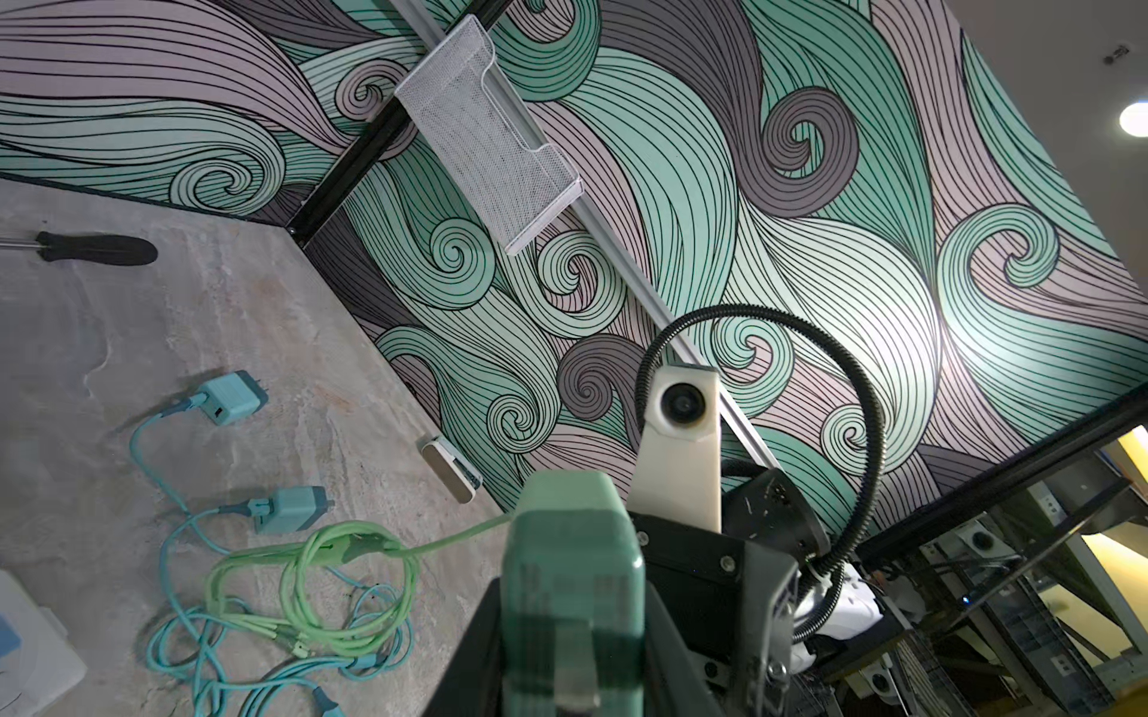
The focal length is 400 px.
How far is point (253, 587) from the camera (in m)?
0.34
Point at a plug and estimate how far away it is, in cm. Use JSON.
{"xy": [237, 397], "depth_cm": 40.6}
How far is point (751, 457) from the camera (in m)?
0.68
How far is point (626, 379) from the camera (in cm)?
70.9
